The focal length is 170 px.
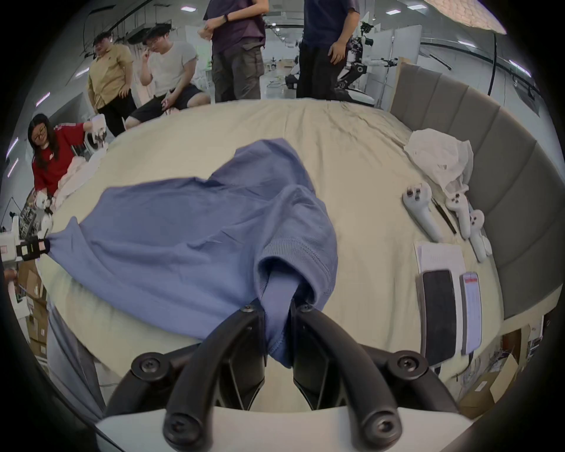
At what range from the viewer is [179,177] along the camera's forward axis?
31.3 cm

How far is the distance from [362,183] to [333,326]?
1.066 feet

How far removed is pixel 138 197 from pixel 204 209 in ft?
0.688

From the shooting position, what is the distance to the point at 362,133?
0.474 meters

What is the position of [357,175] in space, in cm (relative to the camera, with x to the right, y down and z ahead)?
(16.6, -11.4, 33.8)

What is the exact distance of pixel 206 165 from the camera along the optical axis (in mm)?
361

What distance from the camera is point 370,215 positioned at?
0.901 feet

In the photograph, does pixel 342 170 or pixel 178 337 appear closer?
pixel 178 337

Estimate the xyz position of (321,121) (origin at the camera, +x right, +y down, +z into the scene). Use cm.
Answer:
(13.8, -37.7, 51.5)

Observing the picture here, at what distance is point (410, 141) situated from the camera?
40.3 centimetres

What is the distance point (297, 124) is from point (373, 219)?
0.412 m

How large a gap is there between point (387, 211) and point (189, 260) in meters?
0.344

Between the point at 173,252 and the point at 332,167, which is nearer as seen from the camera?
the point at 173,252

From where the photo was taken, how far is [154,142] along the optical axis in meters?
0.491

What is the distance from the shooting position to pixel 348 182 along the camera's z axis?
323 millimetres

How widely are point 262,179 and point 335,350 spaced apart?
0.945 ft

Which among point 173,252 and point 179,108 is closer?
point 173,252

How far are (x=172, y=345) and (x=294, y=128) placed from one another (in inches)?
23.53

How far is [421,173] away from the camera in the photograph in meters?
0.360

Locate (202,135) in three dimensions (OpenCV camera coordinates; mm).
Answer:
(-269, -307, 469)

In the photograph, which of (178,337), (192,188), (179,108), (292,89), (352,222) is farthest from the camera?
(292,89)

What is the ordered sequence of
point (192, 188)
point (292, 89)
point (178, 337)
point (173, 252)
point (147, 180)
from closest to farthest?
point (178, 337) < point (173, 252) < point (192, 188) < point (147, 180) < point (292, 89)

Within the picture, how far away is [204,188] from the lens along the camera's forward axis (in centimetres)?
29.8
